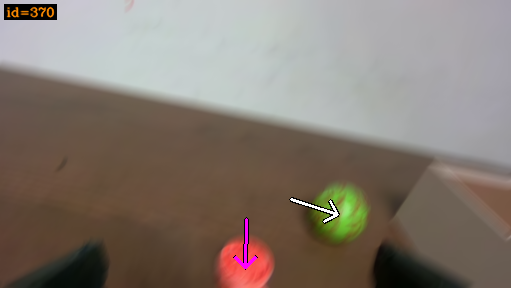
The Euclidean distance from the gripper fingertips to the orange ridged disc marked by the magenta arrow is 7.1 inches.
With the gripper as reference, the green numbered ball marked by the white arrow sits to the right.
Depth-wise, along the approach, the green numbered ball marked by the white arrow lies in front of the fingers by 7.3 inches.
